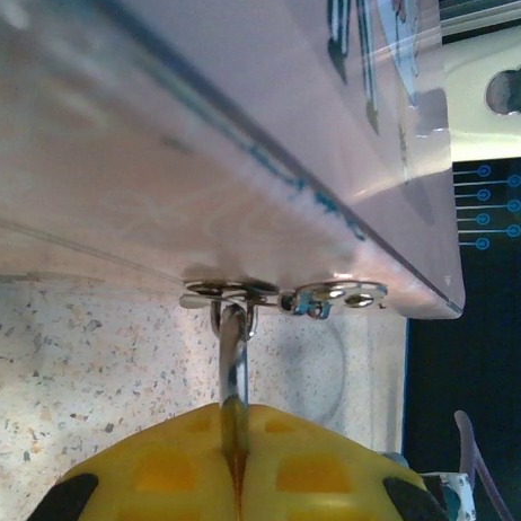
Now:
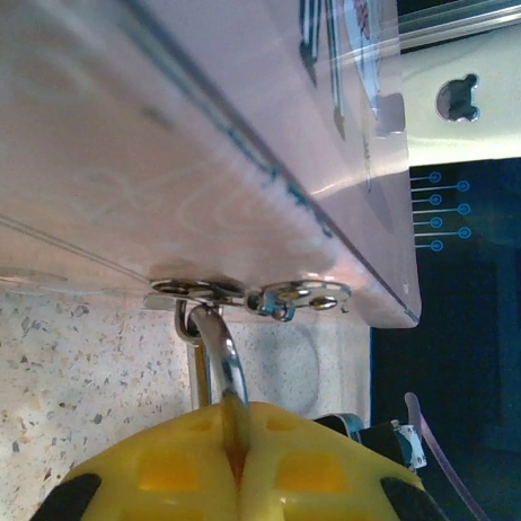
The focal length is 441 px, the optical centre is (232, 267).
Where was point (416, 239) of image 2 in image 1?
[460, 236]
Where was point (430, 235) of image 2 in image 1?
[475, 232]
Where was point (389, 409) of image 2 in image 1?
[424, 413]
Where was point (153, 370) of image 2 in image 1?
[167, 379]
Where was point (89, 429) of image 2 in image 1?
[100, 437]
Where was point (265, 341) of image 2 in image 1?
[288, 345]
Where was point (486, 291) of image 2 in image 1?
out of view
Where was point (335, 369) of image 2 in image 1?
[365, 370]
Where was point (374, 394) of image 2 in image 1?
[409, 394]
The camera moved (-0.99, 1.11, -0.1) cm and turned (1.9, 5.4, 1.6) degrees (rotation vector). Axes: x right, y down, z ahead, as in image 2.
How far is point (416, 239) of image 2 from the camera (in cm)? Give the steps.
Same point in image 1: (460, 236)
Lens distortion: small
With the camera's turn undone = (460, 236) rotated by (-1.9, -5.4, -1.6) degrees = (409, 246)
Shift in x = 409 - 416 = -7 px, too small to triangulate
Estimated depth ≈ 69.0 cm
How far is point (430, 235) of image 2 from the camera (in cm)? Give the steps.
Same point in image 1: (475, 232)
Lens distortion: small
With the camera's turn undone = (475, 232) rotated by (-1.9, -5.4, -1.6) degrees = (422, 242)
Shift in x = 422 - 430 = -8 px, too small to triangulate
Estimated depth ≈ 68.1 cm
